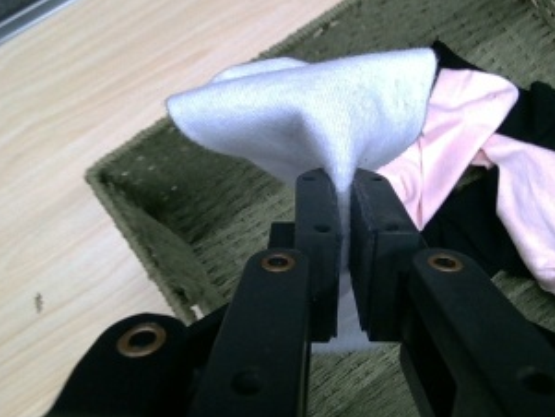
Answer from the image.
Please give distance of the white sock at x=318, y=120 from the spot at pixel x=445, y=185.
22.6 centimetres.
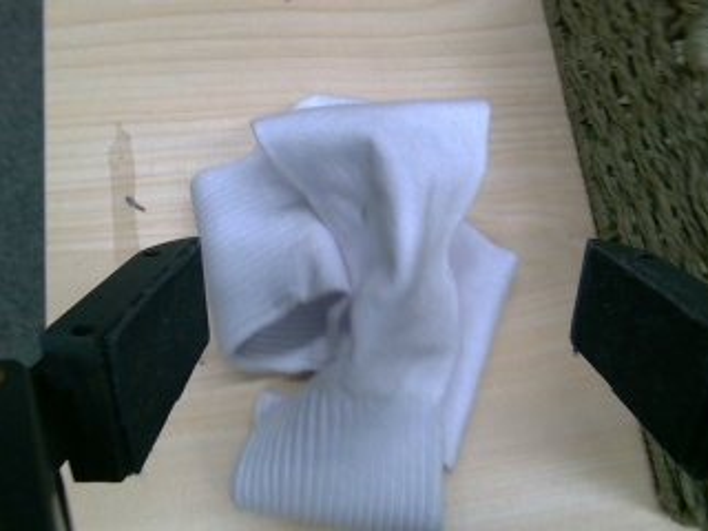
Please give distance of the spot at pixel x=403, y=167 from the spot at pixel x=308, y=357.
8.0 centimetres.
